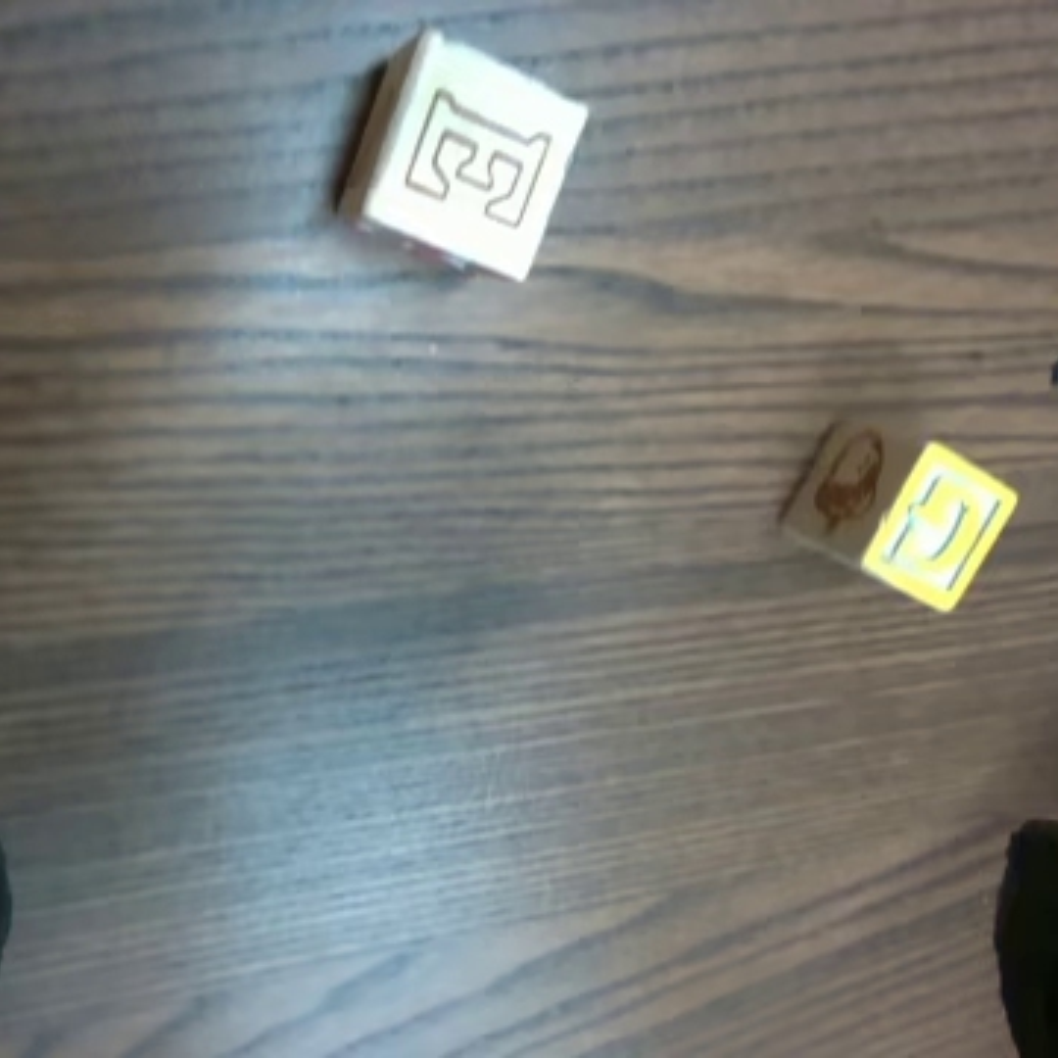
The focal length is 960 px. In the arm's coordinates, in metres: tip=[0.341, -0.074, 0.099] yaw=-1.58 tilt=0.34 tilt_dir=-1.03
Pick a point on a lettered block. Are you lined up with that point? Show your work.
Lettered block: pixel (900, 509)
Spot straight below the gripper: (330, 550)
Gap right in the image ≈ 0.114 m
Gap up in the image ≈ 0.009 m
Image right, in the arm's axes = (cos(yaw), sin(yaw)) = (cos(-1.58), sin(-1.58)) = (-0.009, -1.000)
Image up, in the arm's axes = (-sin(yaw), cos(yaw)) = (1.000, -0.009)
Move = gap right * image right + gap up * image up = 0.114 * (-0.009, -1.000) + 0.009 * (1.000, -0.009) = (0.008, -0.114) m
New position = tip + move = (0.341, -0.074) + (0.008, -0.114) = (0.349, -0.188) m
Length of the move = sqrt(0.008^2 + (-0.114)^2) = 0.114 m
Lined up (within 0.02 m)? 0.114 >= 0.02, so no
